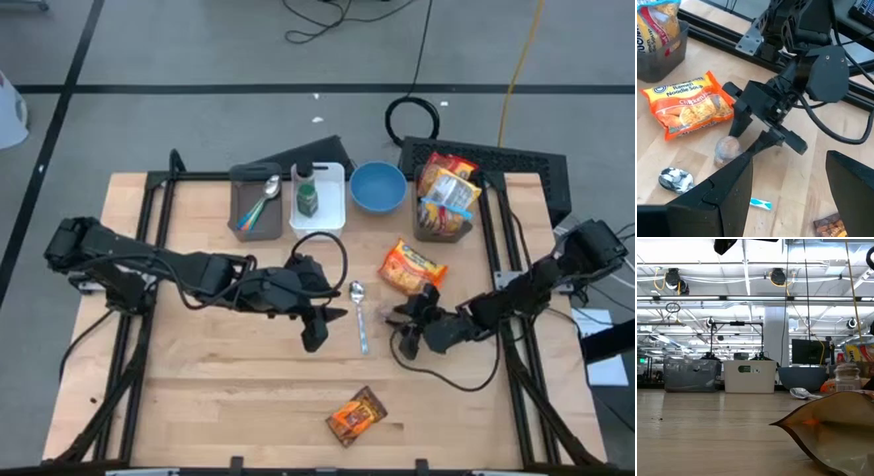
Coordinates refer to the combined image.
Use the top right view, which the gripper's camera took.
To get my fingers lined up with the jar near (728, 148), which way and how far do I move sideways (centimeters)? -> 7.1 centimeters to the left
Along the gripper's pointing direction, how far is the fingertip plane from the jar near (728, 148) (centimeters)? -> around 19.5 centimeters
